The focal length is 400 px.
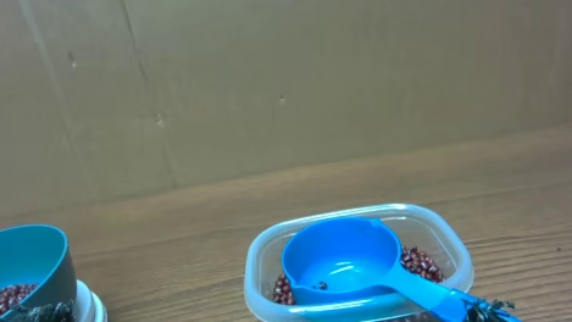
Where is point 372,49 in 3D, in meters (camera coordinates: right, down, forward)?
(0.123, -0.160, 0.582)

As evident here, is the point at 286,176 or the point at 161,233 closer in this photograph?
the point at 161,233

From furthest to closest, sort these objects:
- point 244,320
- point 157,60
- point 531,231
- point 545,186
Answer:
point 157,60 → point 545,186 → point 531,231 → point 244,320

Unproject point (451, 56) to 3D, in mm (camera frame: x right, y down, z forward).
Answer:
(240, -151, 591)

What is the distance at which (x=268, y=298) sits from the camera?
0.975 ft

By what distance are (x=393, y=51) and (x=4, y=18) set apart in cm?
55.2

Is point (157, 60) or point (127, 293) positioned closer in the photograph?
point (127, 293)

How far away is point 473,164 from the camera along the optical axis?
21.85 inches

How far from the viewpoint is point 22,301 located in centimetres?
25.1

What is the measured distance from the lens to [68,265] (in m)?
0.307

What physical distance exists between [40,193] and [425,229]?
24.17 inches

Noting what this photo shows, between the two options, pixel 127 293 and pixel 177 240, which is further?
pixel 177 240

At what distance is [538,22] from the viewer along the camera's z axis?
578 mm

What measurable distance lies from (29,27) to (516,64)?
0.703m

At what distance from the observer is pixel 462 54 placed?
0.590 m

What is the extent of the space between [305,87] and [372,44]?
0.112 m

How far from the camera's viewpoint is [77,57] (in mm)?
567

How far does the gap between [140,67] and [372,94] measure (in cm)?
34.6

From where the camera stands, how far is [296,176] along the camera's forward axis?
2.010 ft

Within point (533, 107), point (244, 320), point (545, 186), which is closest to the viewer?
point (244, 320)

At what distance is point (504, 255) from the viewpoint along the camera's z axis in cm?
37.4

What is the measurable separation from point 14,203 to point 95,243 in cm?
24.6

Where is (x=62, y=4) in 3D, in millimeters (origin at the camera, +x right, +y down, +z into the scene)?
(-308, -216, 539)
